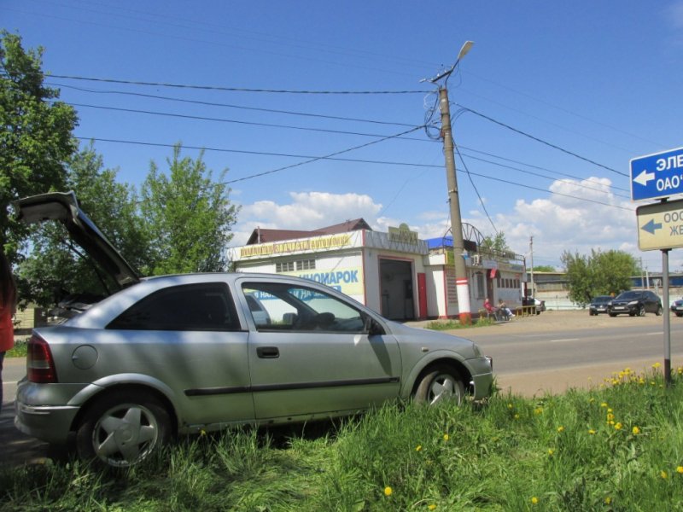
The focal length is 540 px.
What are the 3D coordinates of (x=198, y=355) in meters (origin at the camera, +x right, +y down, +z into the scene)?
(-1.13, 0.79, 4.28)

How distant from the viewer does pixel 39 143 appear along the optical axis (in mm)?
21047

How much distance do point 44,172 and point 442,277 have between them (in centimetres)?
2100

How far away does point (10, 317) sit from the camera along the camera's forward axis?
471 cm

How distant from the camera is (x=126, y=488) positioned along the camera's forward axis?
3574mm

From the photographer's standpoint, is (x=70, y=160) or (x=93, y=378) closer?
(x=93, y=378)

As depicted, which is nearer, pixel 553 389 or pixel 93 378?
pixel 93 378

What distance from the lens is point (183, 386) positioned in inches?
165

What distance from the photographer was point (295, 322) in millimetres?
4844

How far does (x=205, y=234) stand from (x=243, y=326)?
24306 mm

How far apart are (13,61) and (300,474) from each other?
80.8ft

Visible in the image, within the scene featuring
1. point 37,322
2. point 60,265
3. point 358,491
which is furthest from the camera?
point 60,265

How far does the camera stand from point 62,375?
3.87 m

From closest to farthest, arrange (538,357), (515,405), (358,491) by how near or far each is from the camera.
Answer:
(358,491)
(515,405)
(538,357)

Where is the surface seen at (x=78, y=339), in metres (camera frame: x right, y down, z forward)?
(-1.94, 0.61, 3.99)

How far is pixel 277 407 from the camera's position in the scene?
452 centimetres

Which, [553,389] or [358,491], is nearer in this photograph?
[358,491]

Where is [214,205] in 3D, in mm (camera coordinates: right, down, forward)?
(-6880, -2757, 29359)

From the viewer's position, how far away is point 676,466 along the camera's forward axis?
3504mm

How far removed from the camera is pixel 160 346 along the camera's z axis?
13.8 ft

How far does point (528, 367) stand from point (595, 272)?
196 ft

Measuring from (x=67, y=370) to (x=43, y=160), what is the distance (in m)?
20.6

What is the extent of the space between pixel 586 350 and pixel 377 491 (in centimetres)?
1097
